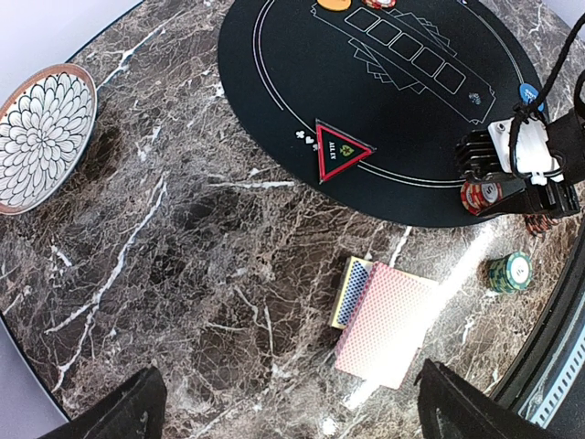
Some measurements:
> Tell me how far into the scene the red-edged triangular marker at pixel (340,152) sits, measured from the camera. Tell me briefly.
It's 0.308 metres away.
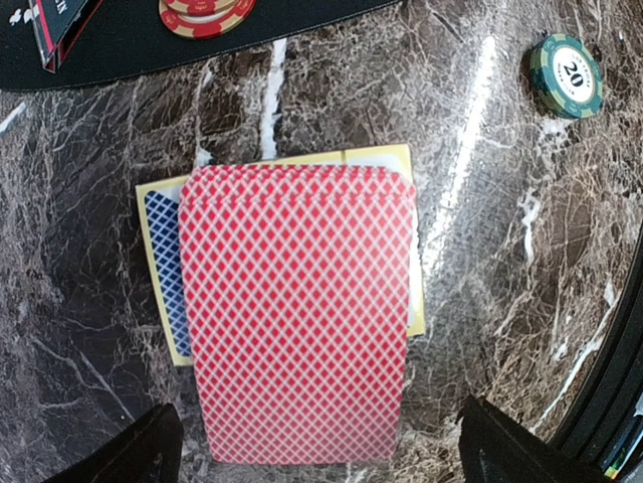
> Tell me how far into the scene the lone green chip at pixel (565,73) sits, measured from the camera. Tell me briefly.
It's 0.108 metres away.
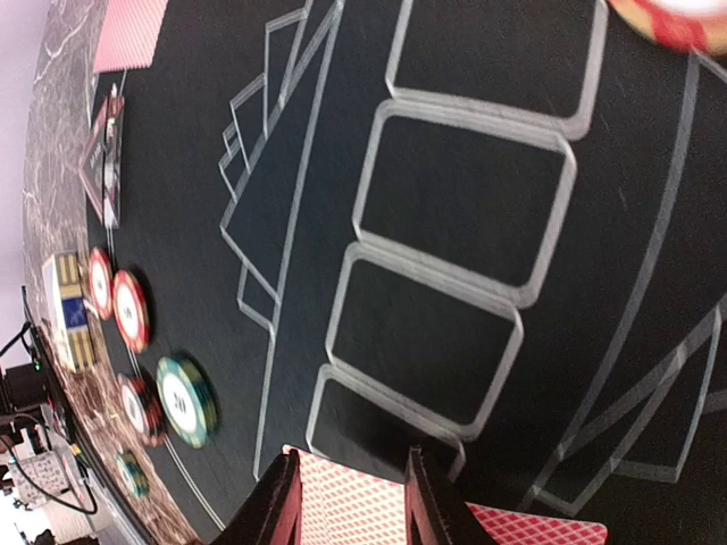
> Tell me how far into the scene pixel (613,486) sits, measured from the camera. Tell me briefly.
It's 0.065 metres away.
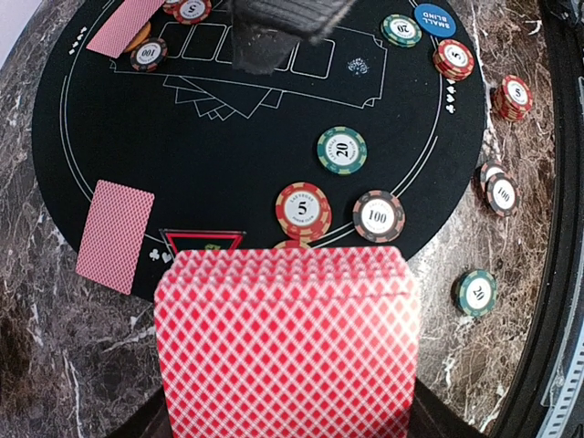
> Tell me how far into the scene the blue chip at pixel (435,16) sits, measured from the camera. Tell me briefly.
It's 0.259 metres away.
